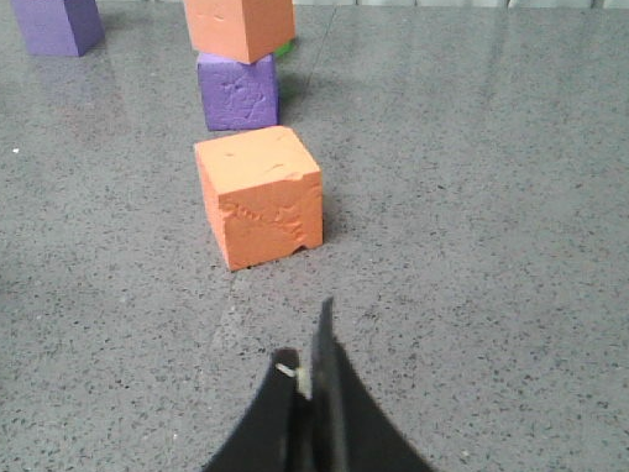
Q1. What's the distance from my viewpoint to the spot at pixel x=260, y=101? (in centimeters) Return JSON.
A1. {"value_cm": 49}

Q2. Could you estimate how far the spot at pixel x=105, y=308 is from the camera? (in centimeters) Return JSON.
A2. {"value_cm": 35}

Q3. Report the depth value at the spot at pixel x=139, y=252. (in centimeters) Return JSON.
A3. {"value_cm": 39}

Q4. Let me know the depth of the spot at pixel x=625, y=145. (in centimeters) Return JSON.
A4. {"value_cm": 47}

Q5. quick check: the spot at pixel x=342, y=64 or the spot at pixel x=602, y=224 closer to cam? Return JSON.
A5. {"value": "spot at pixel x=602, y=224"}

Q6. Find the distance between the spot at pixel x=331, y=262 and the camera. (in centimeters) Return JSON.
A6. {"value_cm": 38}

